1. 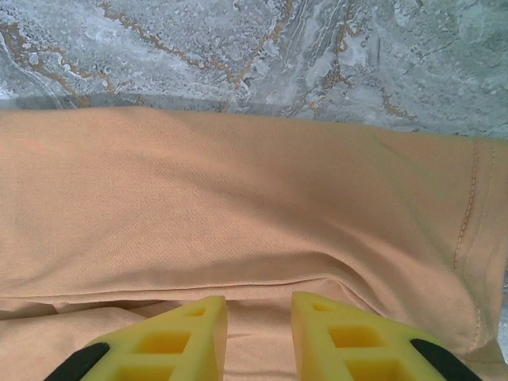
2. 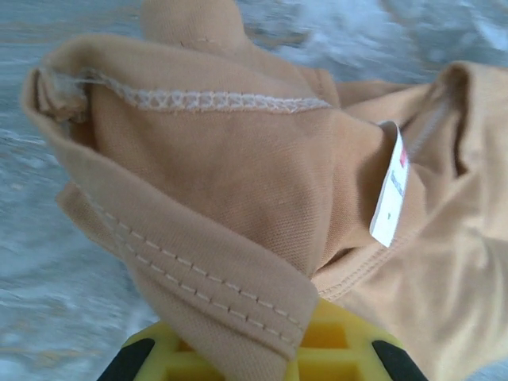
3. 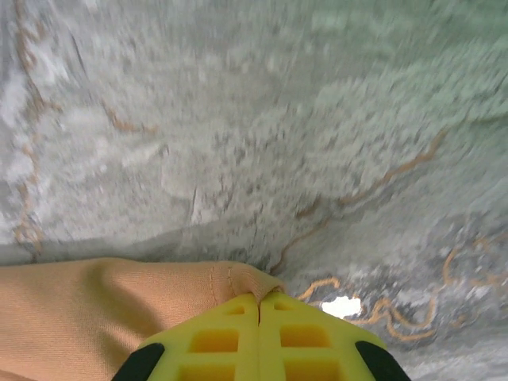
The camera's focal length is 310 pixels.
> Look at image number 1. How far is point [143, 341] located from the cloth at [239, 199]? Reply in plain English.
In the real scene, point [143, 341] and the cloth at [239, 199] are separated by 7.9 cm, point to point.
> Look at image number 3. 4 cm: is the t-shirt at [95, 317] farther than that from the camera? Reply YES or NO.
YES.
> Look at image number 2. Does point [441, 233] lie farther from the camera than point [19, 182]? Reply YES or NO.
YES.
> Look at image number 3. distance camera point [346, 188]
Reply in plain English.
Looking through the camera, point [346, 188] is about 10.2 cm away.
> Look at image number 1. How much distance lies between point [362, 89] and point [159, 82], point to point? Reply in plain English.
The distance separating point [362, 89] and point [159, 82] is roughly 9.3 cm.
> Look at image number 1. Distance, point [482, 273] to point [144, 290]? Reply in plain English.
Measured in 3D, the distance from point [482, 273] to point [144, 290] is 15.5 cm.
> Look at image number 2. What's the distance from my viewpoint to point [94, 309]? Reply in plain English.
Seen from the camera, point [94, 309] lies at a depth of 13.7 cm.
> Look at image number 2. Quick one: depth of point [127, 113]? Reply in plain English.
The distance between the camera and point [127, 113] comes out to 7.4 cm.
